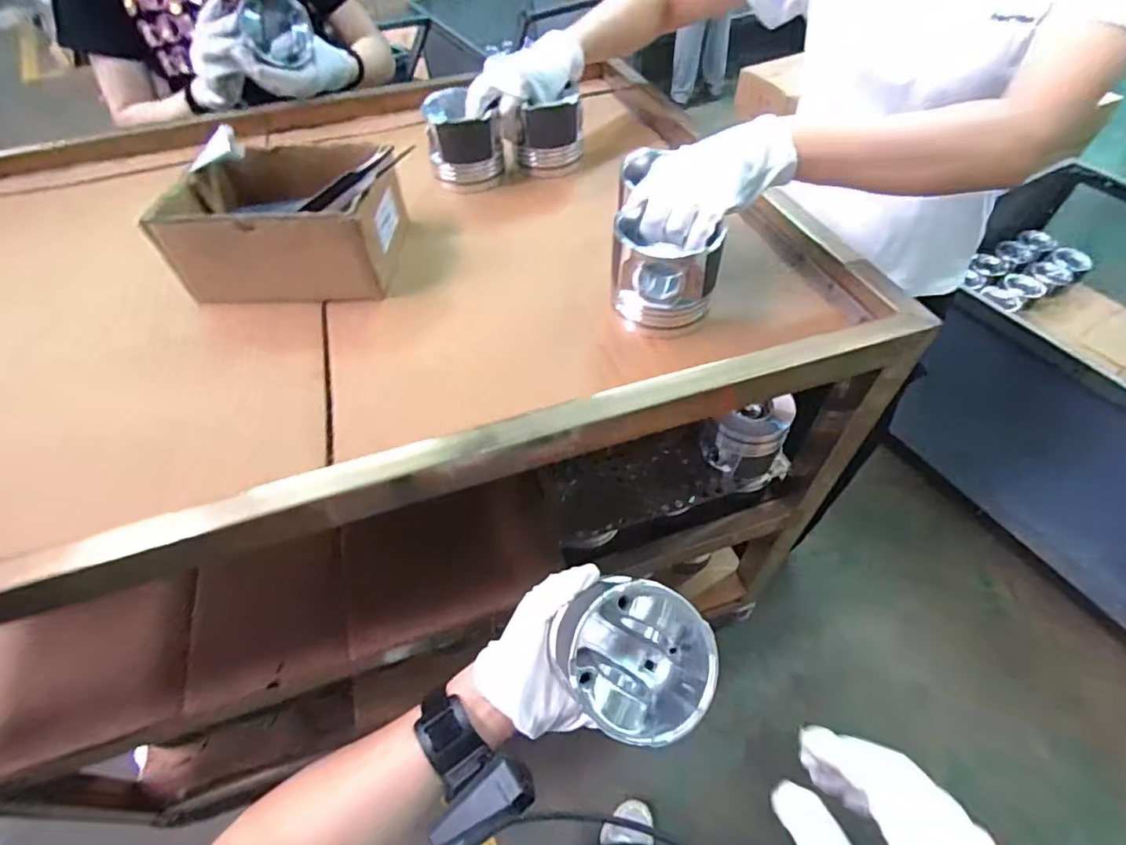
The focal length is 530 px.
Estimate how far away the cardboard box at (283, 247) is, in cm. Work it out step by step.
Edge pixels: (139, 218), (405, 217)
Physical span ≈ 28.1 cm
Span in pixels = √((405 - 139)² + (218 - 217)²) = 266 px
Depth = focal length · physical span / span in pixels = 530 · 28.1 / 266 = 56.0 cm
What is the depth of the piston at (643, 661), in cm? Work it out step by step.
Edge pixels: (632, 577), (633, 746)
Physical span ≈ 11.6 cm
Span in pixels = √((633 - 632)² + (746 - 577)²) = 169 px
Depth = focal length · physical span / span in pixels = 530 · 11.6 / 169 = 36.4 cm
